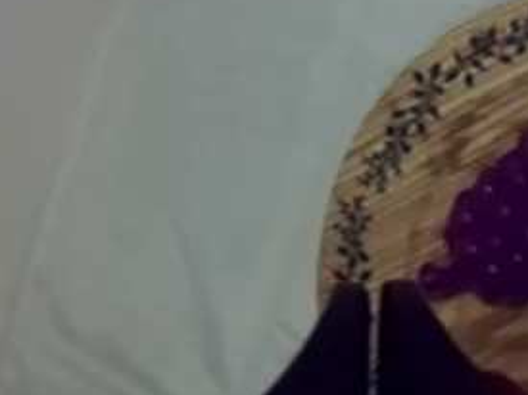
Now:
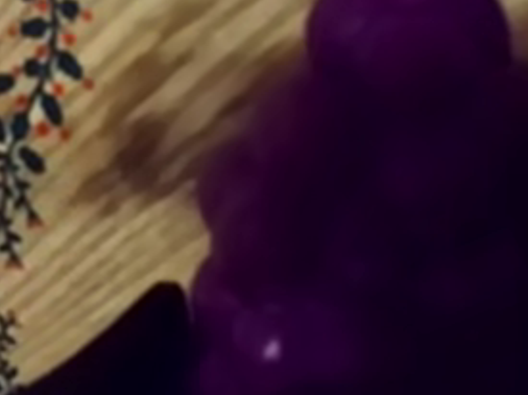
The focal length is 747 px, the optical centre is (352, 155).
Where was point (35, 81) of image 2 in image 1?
[415, 115]
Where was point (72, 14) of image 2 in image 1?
[439, 92]
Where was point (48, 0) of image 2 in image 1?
[429, 85]
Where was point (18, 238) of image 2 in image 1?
[386, 180]
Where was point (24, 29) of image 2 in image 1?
[415, 93]
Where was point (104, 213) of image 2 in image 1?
[433, 173]
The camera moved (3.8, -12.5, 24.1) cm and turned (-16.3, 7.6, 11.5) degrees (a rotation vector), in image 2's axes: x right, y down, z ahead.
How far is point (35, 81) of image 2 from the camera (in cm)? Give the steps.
Match in image 1: (415, 115)
Lens distortion: too large to triangulate
Estimated depth ≈ 16.3 cm
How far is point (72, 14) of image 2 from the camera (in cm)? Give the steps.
Match in image 1: (439, 92)
Lens distortion: too large to triangulate
Estimated depth ≈ 15.6 cm
